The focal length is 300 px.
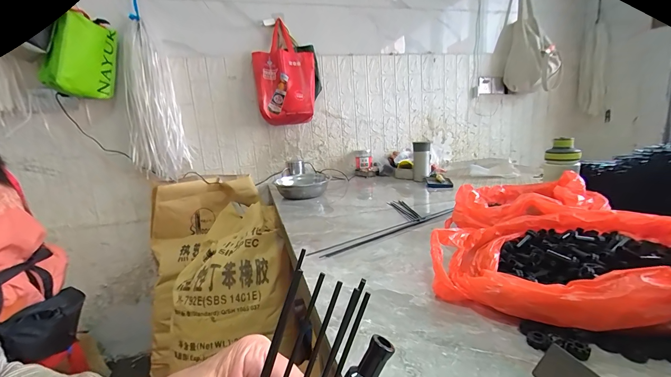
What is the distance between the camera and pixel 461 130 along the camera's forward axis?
6.290ft

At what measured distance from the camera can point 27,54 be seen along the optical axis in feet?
4.151

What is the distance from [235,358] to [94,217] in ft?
5.286

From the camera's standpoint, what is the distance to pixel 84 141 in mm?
1379

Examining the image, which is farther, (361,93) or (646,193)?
(361,93)

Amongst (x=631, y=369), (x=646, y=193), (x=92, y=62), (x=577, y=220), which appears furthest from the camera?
(x=92, y=62)

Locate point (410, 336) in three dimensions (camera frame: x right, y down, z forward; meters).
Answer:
(0.088, 0.173, 0.352)

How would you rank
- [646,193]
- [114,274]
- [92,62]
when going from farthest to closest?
[114,274]
[92,62]
[646,193]

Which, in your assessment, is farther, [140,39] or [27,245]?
[140,39]

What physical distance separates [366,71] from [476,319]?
1.628 m

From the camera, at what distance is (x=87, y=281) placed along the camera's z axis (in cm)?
145.6

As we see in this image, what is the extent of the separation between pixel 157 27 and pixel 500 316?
5.602ft

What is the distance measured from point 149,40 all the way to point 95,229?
0.906m

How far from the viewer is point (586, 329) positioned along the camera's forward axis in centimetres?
32.0

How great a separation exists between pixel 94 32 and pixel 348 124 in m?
1.194

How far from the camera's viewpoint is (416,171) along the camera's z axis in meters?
1.409

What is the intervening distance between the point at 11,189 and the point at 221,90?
2.941 ft

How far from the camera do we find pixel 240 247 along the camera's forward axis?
1.084 metres

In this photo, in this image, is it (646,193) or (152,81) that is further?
(152,81)

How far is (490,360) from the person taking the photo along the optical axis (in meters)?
0.311

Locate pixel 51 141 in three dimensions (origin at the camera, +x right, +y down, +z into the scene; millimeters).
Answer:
(-1264, -211, 1341)

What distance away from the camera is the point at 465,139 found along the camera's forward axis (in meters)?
1.929

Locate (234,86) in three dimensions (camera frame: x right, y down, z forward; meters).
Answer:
(-0.511, -0.517, 1.530)
